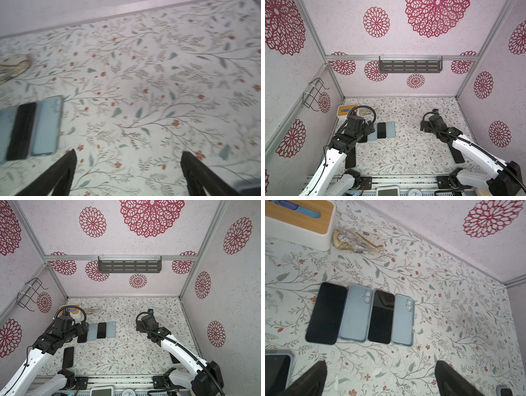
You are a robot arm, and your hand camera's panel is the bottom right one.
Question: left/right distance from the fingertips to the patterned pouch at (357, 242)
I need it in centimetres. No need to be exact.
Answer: It comes to 7 centimetres to the left.

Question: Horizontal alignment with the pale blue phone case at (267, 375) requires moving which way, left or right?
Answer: I'd say left.

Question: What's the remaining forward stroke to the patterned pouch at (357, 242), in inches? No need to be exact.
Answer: 13 inches ahead.

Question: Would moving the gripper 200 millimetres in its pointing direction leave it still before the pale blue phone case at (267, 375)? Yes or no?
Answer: No

